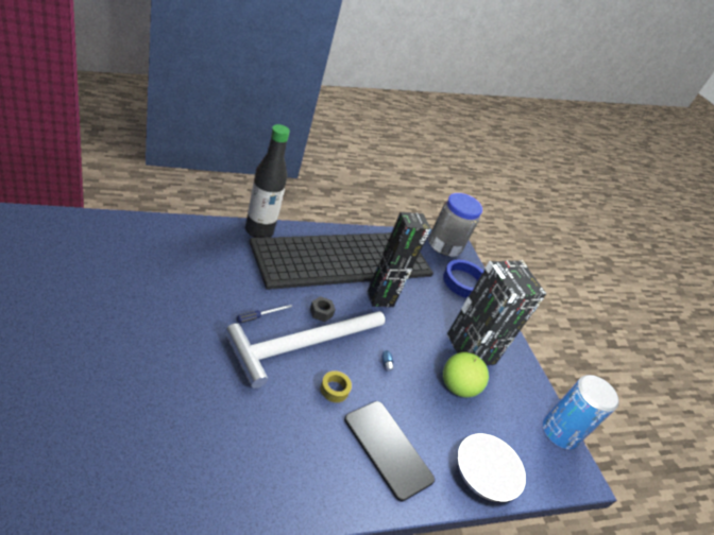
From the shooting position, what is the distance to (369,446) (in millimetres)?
830

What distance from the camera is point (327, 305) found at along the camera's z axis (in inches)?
39.76

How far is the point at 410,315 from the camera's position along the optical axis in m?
1.071

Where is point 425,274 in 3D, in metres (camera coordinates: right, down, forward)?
(0.139, 0.014, 1.158)

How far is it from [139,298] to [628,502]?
5.425 feet

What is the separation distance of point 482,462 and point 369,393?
0.202 meters

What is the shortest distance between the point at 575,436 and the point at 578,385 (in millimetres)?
90

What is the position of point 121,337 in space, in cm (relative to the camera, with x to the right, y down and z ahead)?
(-36.3, 10.7, 85.4)

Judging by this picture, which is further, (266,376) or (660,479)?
(660,479)

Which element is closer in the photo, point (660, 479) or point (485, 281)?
point (485, 281)

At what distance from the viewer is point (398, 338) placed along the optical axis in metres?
1.020

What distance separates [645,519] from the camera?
1.778 meters

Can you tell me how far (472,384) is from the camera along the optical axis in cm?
91.7

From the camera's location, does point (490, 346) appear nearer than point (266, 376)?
No

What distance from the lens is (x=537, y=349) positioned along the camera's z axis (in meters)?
2.212

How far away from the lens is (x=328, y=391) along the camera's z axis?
2.846 ft

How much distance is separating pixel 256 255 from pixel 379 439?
16.40 inches

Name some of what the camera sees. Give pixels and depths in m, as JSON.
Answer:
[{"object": "screwdriver", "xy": [255, 314], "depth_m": 0.946}, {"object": "bottle", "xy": [268, 187], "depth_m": 1.029}, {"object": "can", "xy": [580, 412], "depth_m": 0.883}]
